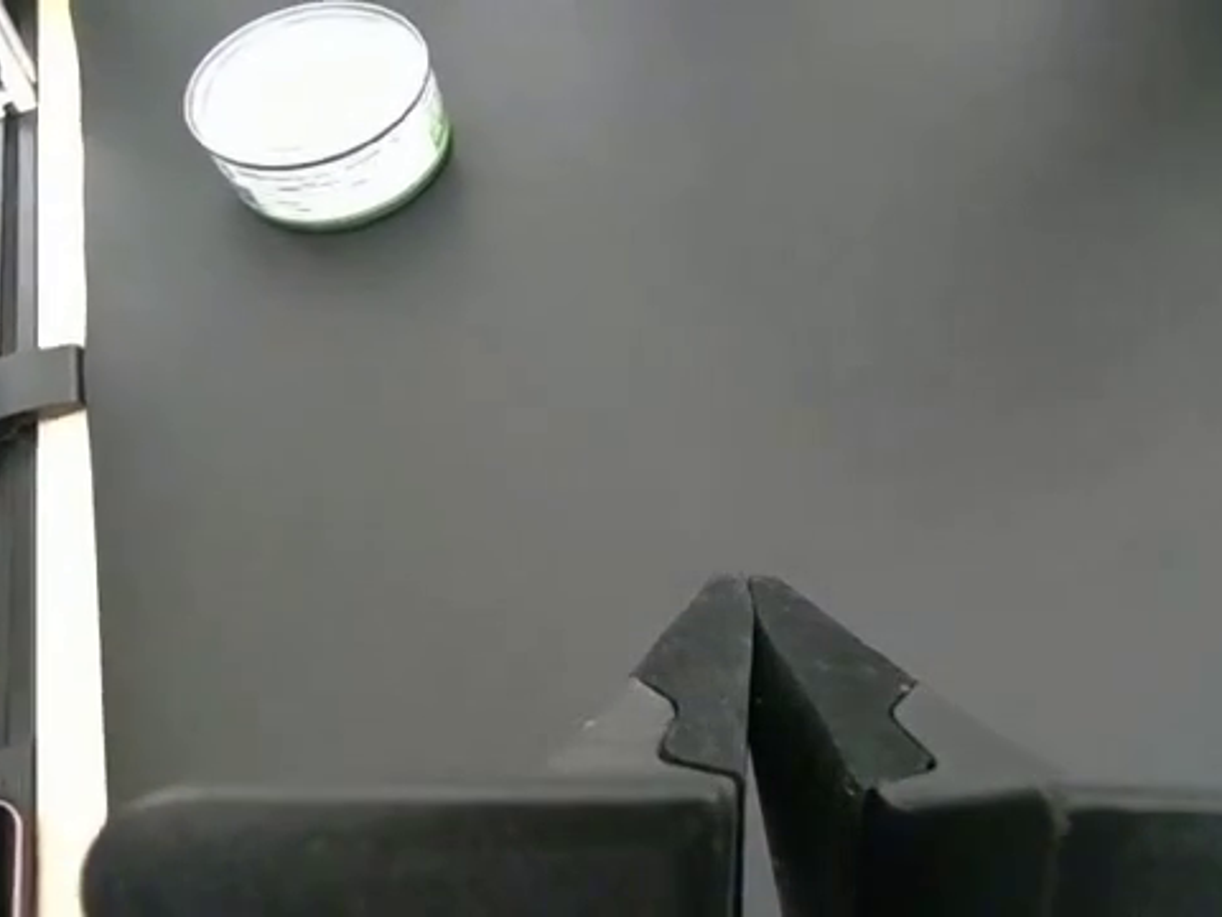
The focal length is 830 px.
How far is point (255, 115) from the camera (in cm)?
28.1
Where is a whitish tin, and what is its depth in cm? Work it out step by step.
Position in the image: (319, 115)
Endpoints: (206, 148), (436, 84)
Apparent size = √((436 - 206)² + (148 - 84)²) = 239 px
Physical size ≈ 8.0 cm
Distance = focal length · physical size / apparent size = 830 · 8.0 / 239 = 27.8 cm
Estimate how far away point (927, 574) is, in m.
0.227
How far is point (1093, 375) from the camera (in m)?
0.253
